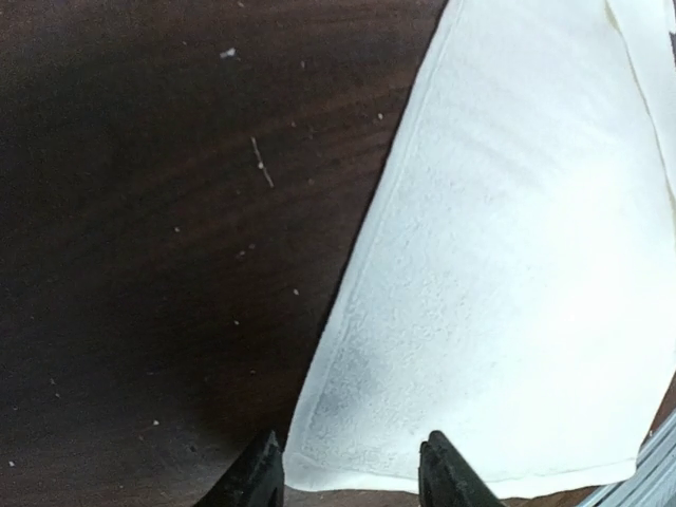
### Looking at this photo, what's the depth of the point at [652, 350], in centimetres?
16.5cm

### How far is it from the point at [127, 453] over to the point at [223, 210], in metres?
0.100m

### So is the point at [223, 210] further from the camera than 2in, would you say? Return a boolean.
true

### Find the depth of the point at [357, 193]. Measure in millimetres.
120mm

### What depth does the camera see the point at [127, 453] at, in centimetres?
10.5cm

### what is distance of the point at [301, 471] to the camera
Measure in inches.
4.7in

